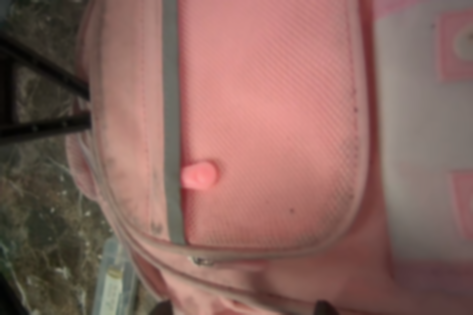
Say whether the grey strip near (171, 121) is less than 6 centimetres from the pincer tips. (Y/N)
N
